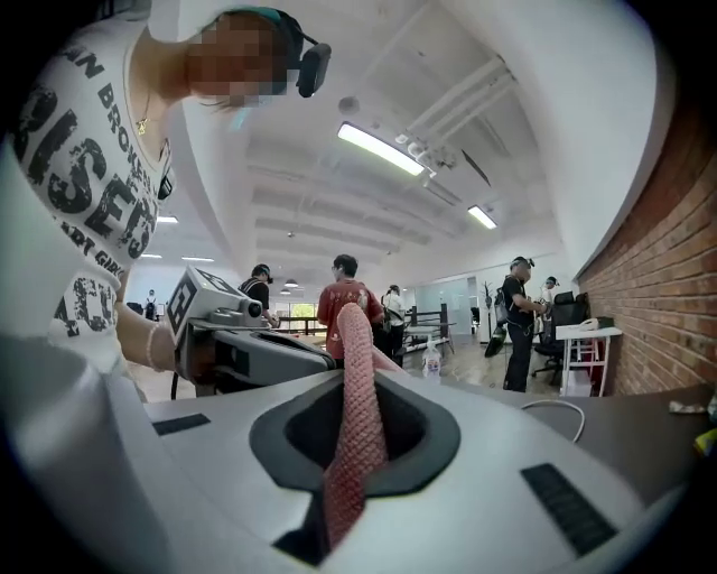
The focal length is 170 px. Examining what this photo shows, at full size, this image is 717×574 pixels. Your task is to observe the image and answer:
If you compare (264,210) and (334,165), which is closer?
(334,165)

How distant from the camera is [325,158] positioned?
222.6 centimetres

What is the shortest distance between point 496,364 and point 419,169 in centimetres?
366.6

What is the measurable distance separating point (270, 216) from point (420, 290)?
4950 mm

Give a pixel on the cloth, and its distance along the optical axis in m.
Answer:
(355, 414), 0.069 m

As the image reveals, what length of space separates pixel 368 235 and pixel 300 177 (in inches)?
112.54

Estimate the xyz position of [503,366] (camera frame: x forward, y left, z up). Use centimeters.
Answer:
(245.0, -268.7, -153.4)

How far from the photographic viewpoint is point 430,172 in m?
1.976

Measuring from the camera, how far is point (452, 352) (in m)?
3.782

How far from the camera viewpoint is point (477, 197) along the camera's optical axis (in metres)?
2.566

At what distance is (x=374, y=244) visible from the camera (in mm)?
5357

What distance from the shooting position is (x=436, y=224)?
418.9 cm

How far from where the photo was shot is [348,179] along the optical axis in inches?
107.45

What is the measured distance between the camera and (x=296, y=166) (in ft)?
7.391

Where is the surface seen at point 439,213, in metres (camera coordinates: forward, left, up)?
(3.958, -2.028, 1.852)

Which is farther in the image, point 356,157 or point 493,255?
point 493,255

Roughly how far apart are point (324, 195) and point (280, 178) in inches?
39.95

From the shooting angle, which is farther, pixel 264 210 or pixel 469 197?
pixel 264 210
